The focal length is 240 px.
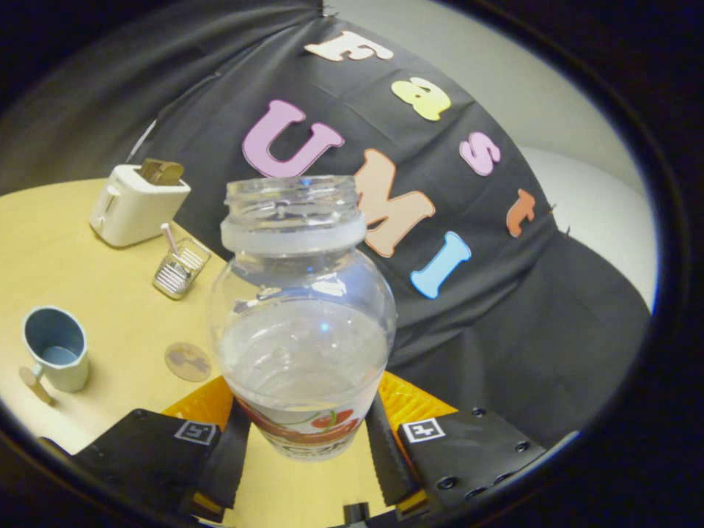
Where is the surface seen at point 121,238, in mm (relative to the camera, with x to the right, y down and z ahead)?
(-443, -66, 305)

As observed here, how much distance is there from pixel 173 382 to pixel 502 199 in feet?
3.936

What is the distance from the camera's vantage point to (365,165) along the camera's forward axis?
0.728m

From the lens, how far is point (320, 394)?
69 millimetres

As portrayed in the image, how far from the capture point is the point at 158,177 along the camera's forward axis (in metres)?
0.348

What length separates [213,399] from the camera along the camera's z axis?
0.277ft

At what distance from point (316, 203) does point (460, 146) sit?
965mm

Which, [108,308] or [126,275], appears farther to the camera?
[126,275]

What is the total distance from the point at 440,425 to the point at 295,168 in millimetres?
794

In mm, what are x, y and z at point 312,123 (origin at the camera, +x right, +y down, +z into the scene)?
(-106, -538, 664)

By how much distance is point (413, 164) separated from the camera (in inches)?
29.68

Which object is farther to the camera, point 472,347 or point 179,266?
point 472,347

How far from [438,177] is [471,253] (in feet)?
1.179

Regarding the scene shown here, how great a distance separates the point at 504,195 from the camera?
847 millimetres

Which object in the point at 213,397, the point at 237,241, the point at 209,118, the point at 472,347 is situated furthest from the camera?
the point at 472,347

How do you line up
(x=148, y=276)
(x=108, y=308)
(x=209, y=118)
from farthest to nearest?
1. (x=209, y=118)
2. (x=148, y=276)
3. (x=108, y=308)

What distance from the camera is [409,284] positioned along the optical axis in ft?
2.856

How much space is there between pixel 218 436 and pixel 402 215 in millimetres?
817

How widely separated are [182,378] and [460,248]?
3.096 feet

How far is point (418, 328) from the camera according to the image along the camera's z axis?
909 millimetres

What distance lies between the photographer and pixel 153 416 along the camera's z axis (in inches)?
1.98

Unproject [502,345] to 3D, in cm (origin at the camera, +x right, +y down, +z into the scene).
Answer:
(64.6, 36.9, 80.1)

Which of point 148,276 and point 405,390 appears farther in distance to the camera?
point 148,276
